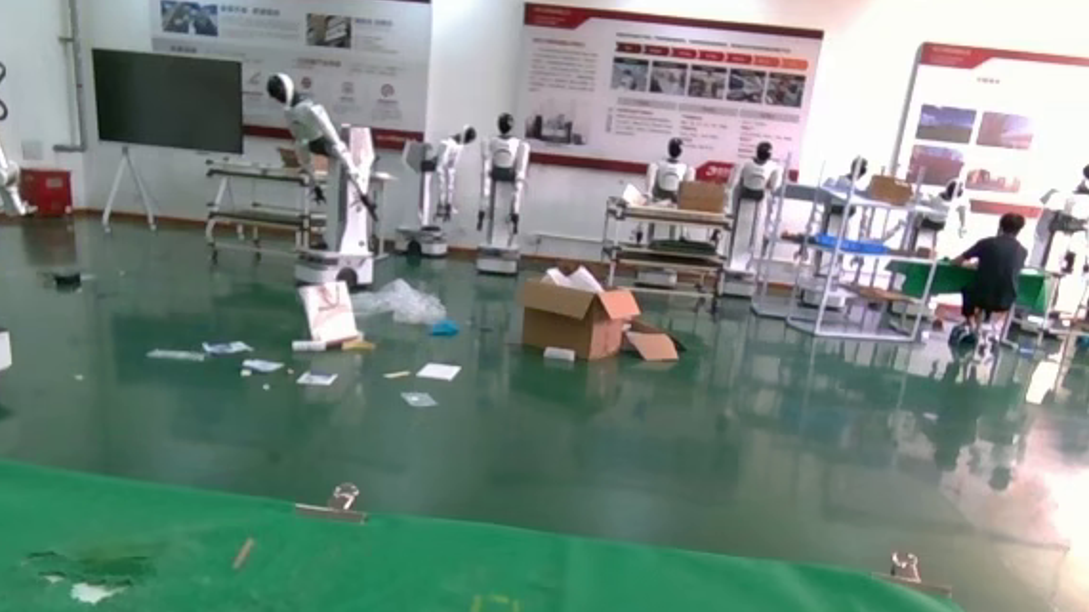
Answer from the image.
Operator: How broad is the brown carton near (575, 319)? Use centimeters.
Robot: 35.1
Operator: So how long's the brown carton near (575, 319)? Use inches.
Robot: 23.1
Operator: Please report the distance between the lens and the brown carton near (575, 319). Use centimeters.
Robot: 417.3
